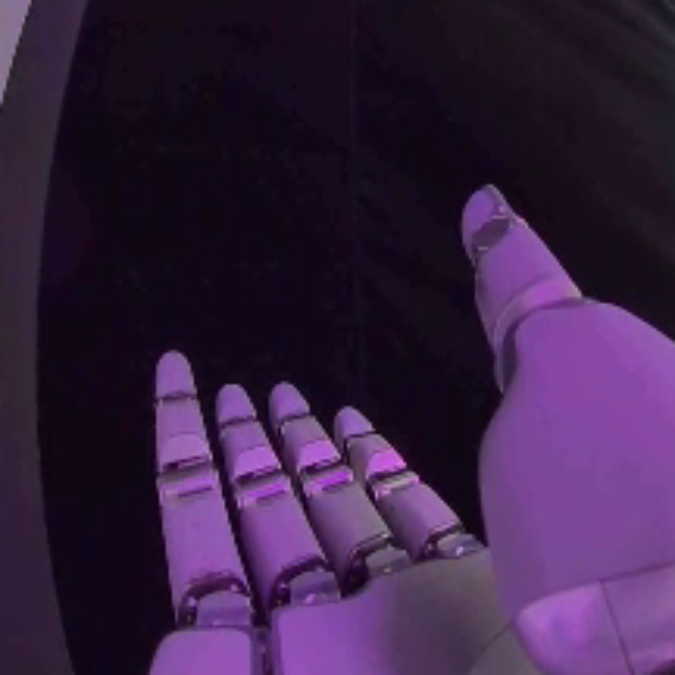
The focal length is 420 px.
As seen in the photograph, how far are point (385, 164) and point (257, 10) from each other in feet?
1.005

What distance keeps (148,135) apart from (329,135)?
0.267m

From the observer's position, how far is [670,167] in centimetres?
72.3

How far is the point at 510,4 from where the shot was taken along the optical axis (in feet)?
2.346

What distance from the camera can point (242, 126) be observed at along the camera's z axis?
596 mm

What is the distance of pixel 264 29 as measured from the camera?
62.4cm

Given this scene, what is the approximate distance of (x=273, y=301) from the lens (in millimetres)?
567

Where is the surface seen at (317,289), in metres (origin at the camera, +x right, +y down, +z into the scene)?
(-0.028, -0.052, 0.577)

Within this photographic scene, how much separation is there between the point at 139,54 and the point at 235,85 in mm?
166

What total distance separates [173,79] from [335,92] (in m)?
0.251

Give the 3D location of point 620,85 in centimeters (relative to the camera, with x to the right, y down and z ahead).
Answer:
(61.3, -47.1, 73.3)

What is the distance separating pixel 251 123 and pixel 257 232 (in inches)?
5.41

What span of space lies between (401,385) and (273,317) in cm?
18.6

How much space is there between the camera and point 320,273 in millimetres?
581

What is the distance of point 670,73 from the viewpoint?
2.559ft

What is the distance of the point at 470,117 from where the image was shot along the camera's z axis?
0.653m

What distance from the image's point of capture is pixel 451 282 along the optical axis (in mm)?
604

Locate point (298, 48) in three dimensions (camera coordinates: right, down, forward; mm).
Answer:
(-83, -363, 627)
